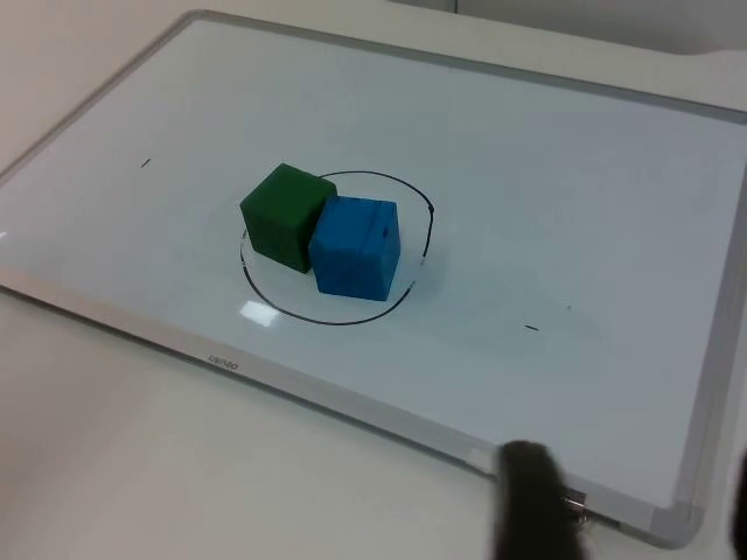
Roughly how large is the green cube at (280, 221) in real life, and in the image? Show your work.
True size ≈ 6.6 cm
Edges: (267, 256), (301, 170)
Size in the image = √((301 - 267)² + (256 - 170)²) = 92 px
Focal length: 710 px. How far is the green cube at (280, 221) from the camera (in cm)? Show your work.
Distance = focal length × true size / size in the image = 710 × 6.6 / 92 = 50.9 cm
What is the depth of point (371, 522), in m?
0.395
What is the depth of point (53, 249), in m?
0.552
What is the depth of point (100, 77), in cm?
71.2
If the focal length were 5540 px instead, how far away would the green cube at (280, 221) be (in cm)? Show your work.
Distance = focal length × true size / size in the image = 5540 × 6.6 / 92 = 397.4 cm
